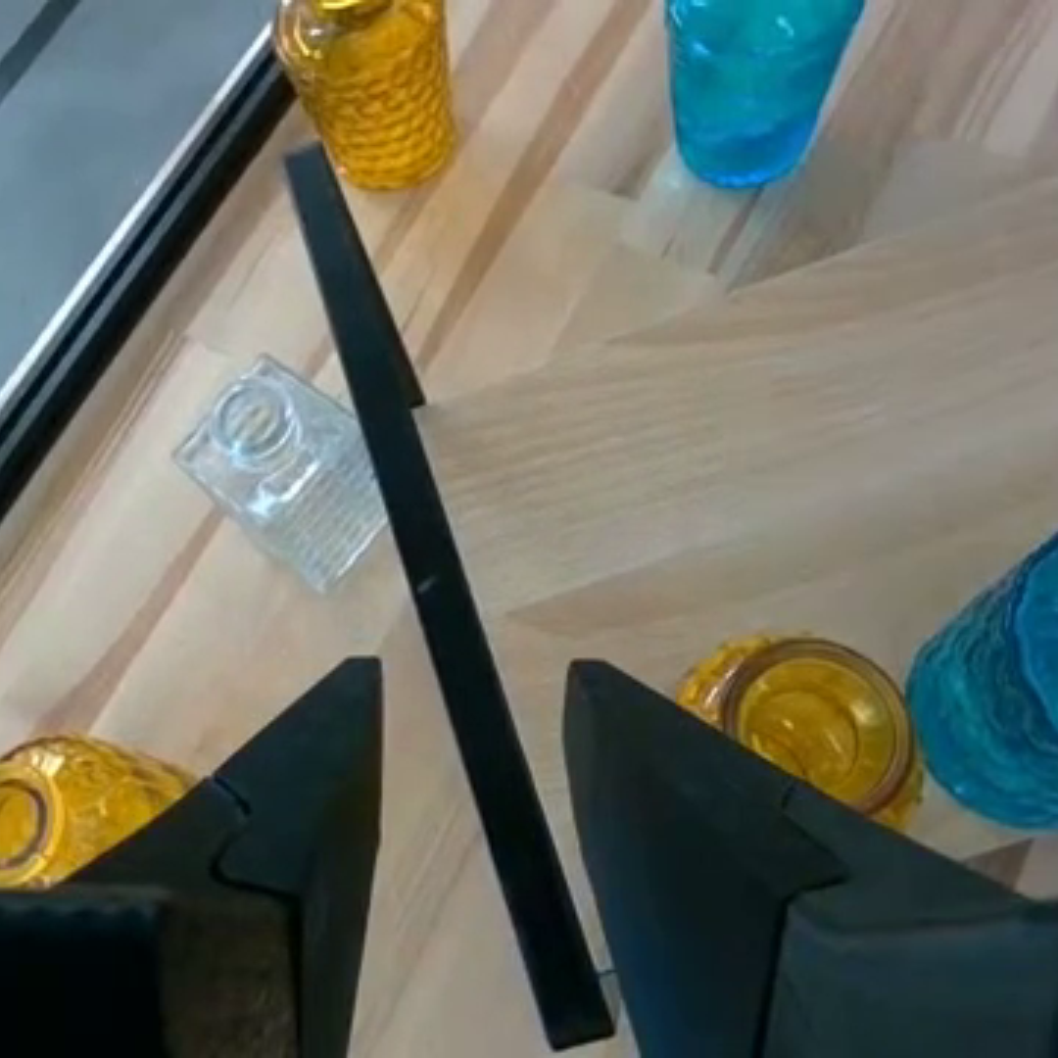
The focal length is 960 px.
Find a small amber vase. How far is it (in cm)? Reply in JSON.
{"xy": [357, 45], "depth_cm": 37.5}
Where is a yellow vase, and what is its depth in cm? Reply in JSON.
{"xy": [789, 692], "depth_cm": 18.6}
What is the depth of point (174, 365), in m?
0.437
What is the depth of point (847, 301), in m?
0.331
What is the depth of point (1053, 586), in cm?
20.5
